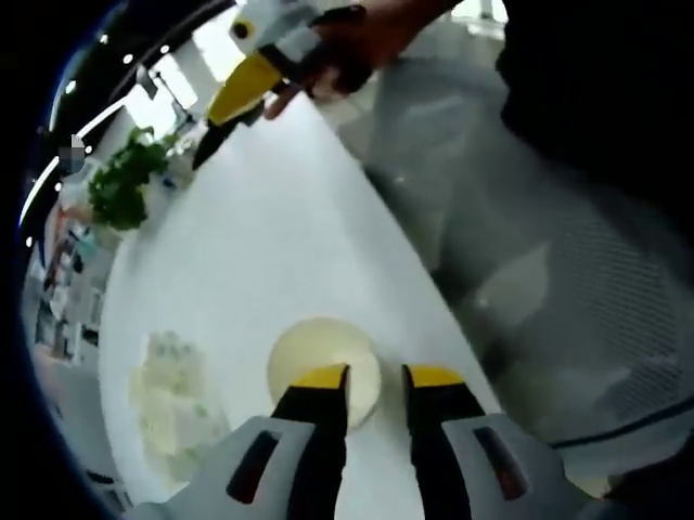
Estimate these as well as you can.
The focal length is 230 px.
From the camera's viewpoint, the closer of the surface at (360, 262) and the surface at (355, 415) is the surface at (355, 415).
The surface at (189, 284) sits 29.7 centimeters from the camera.
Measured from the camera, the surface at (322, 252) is 25.5 centimeters away.
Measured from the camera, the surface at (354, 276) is 23.2 centimeters away.
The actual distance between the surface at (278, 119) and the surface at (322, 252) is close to 50.3 centimeters.
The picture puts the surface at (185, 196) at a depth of 46.7 centimeters.
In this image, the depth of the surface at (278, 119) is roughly 50.4 centimeters.
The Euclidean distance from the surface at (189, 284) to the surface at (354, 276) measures 29.5 centimeters.
